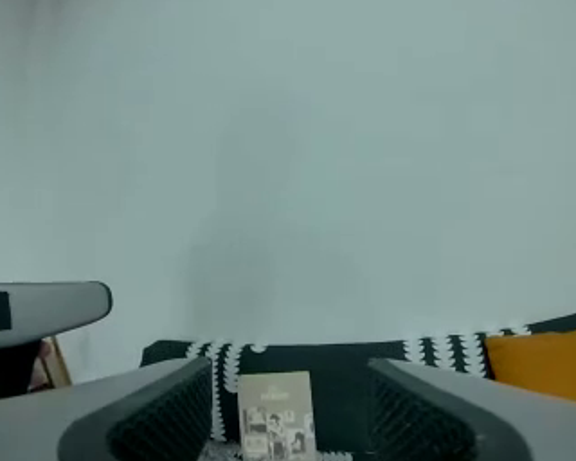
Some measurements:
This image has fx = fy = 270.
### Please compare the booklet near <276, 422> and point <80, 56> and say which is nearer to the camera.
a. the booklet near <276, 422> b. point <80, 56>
a

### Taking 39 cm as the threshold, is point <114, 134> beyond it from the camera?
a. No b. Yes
b

